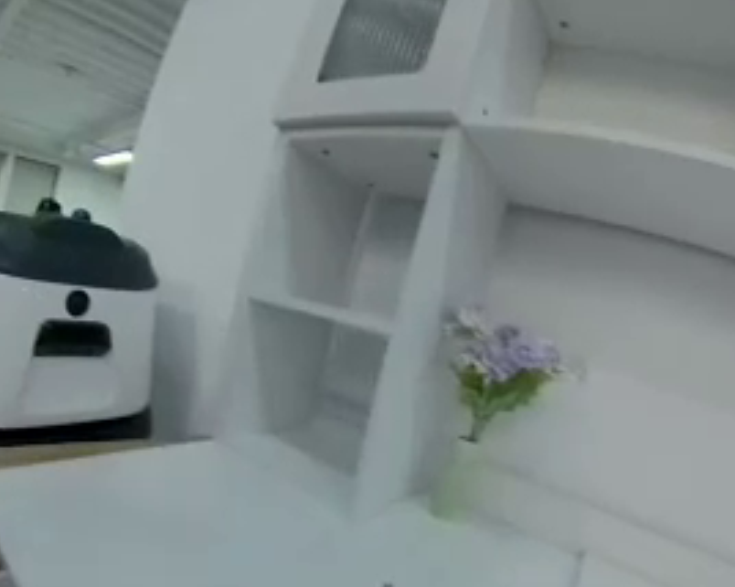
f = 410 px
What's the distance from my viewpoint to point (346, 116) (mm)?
589
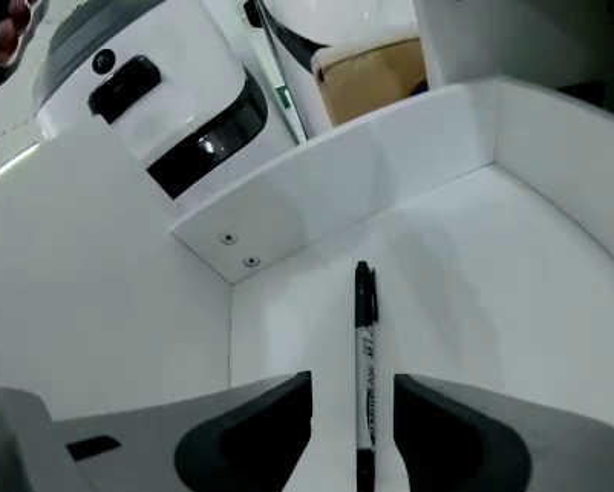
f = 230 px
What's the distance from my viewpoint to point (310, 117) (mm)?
690
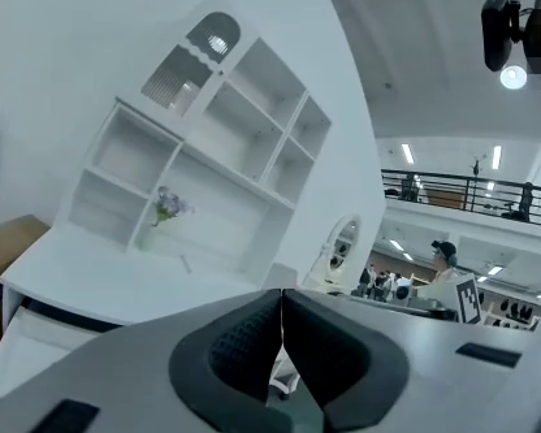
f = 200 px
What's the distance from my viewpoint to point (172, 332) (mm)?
68
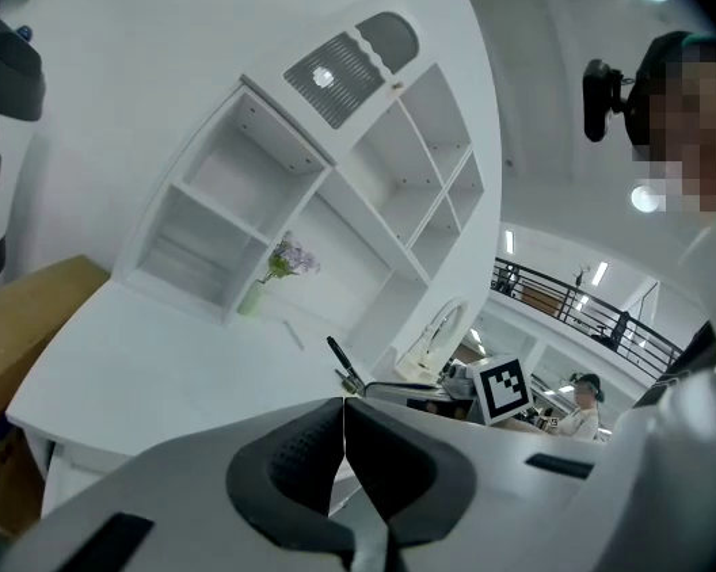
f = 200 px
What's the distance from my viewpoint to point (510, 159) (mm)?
3853
